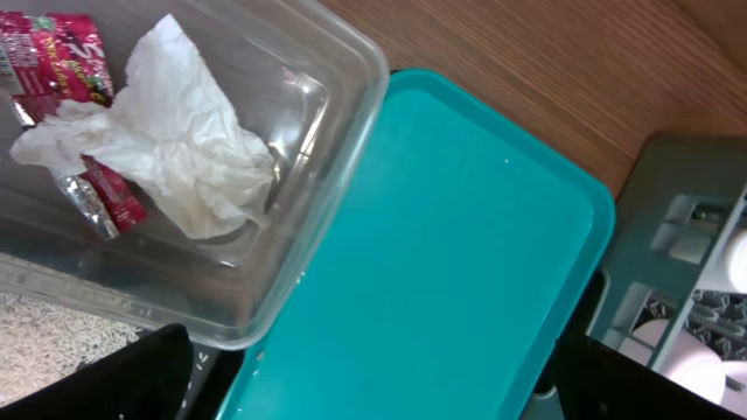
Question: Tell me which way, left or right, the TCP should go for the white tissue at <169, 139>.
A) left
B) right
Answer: A

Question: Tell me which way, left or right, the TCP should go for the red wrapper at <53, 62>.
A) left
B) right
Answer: A

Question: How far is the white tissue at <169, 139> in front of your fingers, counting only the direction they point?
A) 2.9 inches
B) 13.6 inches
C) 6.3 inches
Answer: C

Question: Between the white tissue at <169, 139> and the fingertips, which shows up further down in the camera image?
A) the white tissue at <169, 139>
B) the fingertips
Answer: B

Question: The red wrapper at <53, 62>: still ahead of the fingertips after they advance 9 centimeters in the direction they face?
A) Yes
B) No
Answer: A

